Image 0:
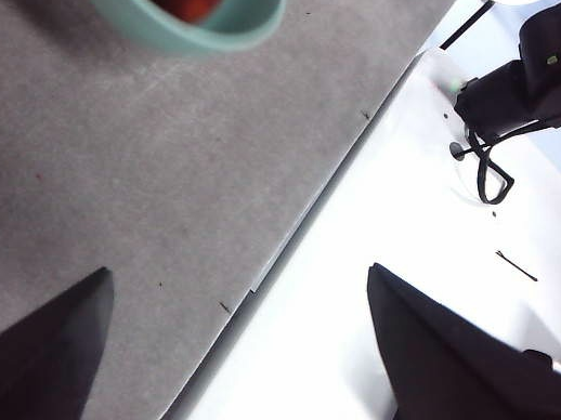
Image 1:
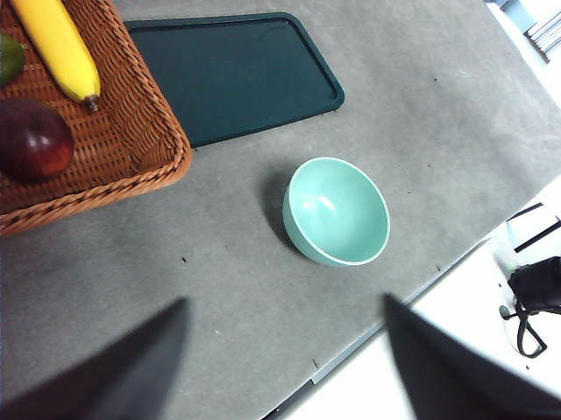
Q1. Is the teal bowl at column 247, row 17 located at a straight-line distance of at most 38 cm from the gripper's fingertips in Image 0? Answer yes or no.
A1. yes

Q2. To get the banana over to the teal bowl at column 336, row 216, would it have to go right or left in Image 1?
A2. right

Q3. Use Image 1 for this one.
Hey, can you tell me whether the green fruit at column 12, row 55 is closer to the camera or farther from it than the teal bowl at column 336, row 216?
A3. closer

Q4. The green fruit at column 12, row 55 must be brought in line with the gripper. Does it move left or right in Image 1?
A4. right

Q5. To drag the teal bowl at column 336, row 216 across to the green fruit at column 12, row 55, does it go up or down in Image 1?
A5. up

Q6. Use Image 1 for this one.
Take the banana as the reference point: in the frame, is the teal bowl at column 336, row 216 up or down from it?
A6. down

